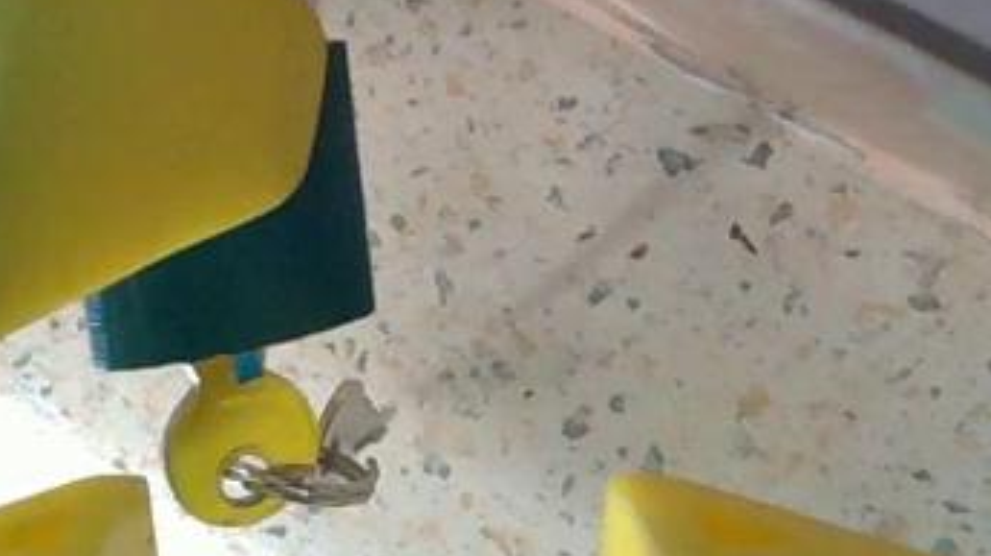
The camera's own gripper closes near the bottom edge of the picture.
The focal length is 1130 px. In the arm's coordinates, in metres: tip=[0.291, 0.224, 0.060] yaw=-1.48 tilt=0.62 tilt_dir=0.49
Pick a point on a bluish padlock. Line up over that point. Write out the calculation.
Bluish padlock: at (289, 275)
Going straight down, the gripper lands at: (482, 430)
Offset right in the image ≈ -0.007 m
Offset up in the image ≈ 0.021 m
Image right, in the arm's axes = (cos(yaw), sin(yaw)) = (cos(-1.48), sin(-1.48)) = (0.091, -0.996)
Image up, in the arm's axes = (-sin(yaw), cos(yaw)) = (0.996, 0.091)
Move = offset right × image right + offset up × image up = -0.007 × (0.091, -0.996) + 0.021 × (0.996, 0.091) = (0.020, 0.009) m
Target = tip + move = (0.291, 0.224) + (0.020, 0.009) = (0.311, 0.233) m
Distance to move = √(0.020² + 0.009²) = 0.022 m
Lined up already (within 0.02 m)? 0.022 ≥ 0.02, so no
